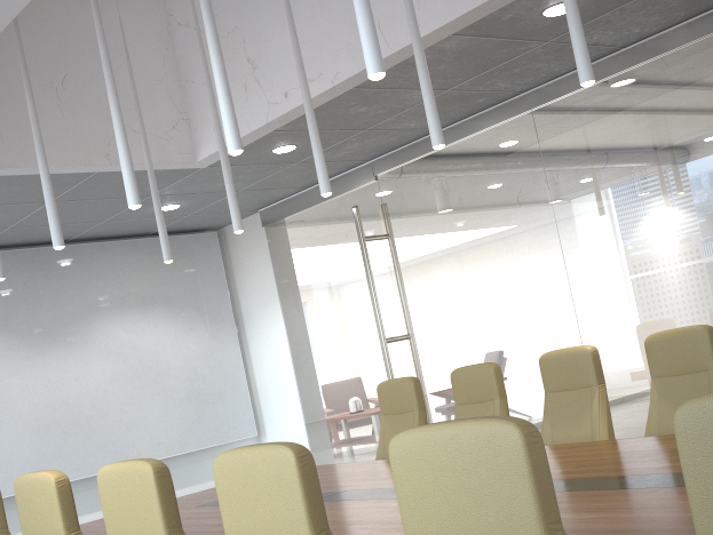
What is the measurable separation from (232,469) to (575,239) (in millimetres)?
5895

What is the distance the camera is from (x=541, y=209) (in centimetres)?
858

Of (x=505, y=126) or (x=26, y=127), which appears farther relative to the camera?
(x=505, y=126)

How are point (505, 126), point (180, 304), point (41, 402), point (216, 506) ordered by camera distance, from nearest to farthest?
point (216, 506) → point (505, 126) → point (41, 402) → point (180, 304)

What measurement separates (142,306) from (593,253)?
5288mm

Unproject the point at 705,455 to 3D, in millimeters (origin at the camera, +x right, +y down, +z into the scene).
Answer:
(612, 330, 1774)

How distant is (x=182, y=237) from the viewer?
1178cm

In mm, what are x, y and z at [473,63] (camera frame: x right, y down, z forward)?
(831, -1452, 7343)

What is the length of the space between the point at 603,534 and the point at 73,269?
339 inches

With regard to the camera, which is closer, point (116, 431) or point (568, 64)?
point (568, 64)

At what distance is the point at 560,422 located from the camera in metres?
6.32

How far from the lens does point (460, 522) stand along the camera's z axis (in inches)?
88.2

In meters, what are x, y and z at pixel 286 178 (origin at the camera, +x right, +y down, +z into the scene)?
(-0.69, -0.87, 10.09)

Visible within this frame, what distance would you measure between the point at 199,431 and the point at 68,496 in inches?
297

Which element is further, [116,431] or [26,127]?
[116,431]

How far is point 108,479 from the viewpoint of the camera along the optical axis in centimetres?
354

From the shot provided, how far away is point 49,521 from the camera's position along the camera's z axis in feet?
13.0

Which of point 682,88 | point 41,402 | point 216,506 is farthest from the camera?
point 41,402

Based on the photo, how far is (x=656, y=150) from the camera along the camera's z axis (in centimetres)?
773

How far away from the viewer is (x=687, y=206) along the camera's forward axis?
7.57m

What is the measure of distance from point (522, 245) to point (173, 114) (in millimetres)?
3145

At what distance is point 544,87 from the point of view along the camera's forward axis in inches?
331

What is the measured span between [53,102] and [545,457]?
21.3 ft
